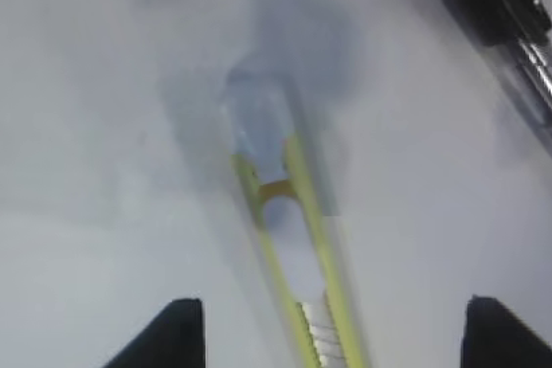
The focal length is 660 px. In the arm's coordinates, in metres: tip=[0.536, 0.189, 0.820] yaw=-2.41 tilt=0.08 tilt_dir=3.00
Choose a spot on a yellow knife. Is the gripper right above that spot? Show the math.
Yellow knife: at (308, 316)
Where the gripper would land: (325, 238)
Error right in the picture ≈ -0.004 m
Error up in the picture ≈ -0.024 m
Picture right, in the arm's axes = (cos(yaw), sin(yaw)) = (cos(-2.41), sin(-2.41)) = (-0.744, -0.668)
Picture up, in the arm's axes = (-sin(yaw), cos(yaw)) = (0.668, -0.744)
Move = error right × picture right + error up × picture up = -0.004 × (-0.744, -0.668) + (-0.024) × (0.668, -0.744) = (-0.013, 0.021) m
Goal = tip + move = (0.536, 0.189) + (-0.013, 0.021) = (0.523, 0.210) m
Distance to move = √((-0.013)² + 0.021²) = 0.025 m
Lined up (within 0.02 m)? 0.025 ≥ 0.02, so no
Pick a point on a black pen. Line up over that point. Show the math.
Black pen: at (539, 87)
Where the gripper would land: (325, 238)
Error right in the picture ≈ 0.046 m
Error up in the picture ≈ 0.036 m
Picture right, in the arm's axes = (cos(yaw), sin(yaw)) = (cos(-2.41), sin(-2.41)) = (-0.744, -0.668)
Picture up, in the arm's axes = (-sin(yaw), cos(yaw)) = (0.668, -0.744)
Move = error right × picture right + error up × picture up = 0.046 × (-0.744, -0.668) + 0.036 × (0.668, -0.744) = (-0.010, -0.058) m
Goal = tip + move = (0.536, 0.189) + (-0.010, -0.058) = (0.526, 0.131) m
Distance to move = √((-0.010)² + (-0.058)²) = 0.059 m
Lined up to begin with (within 0.02 m)? 0.059 ≥ 0.02, so no
